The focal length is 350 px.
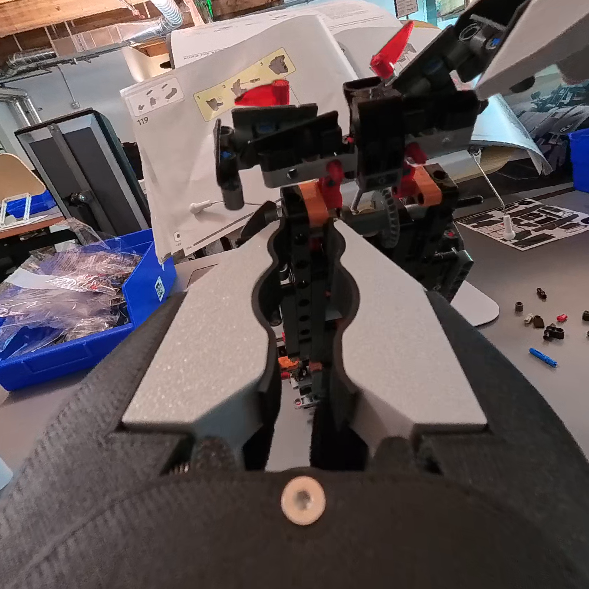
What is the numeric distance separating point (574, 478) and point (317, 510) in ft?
0.14

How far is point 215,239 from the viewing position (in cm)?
31.6

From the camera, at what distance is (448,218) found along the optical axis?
0.15 meters

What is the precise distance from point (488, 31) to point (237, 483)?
0.488ft

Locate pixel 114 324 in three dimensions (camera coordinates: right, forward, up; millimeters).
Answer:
(-247, 497, -35)

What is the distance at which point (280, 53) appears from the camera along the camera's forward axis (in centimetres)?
32.9

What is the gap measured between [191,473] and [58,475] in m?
0.02

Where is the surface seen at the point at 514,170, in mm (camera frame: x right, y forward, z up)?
(427, 641, 247)

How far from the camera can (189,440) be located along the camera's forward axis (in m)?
0.07

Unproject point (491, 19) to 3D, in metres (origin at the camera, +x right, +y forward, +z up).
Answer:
(0.074, 0.117, 0.104)

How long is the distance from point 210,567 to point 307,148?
0.11 meters

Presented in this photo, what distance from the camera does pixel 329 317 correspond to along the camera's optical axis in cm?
17.5

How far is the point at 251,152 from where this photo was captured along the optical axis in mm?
119

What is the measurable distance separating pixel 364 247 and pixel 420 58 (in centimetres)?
7.3

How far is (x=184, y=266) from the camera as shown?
754 millimetres

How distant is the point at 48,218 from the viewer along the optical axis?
1.73 metres

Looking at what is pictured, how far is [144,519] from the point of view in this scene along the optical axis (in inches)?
2.04
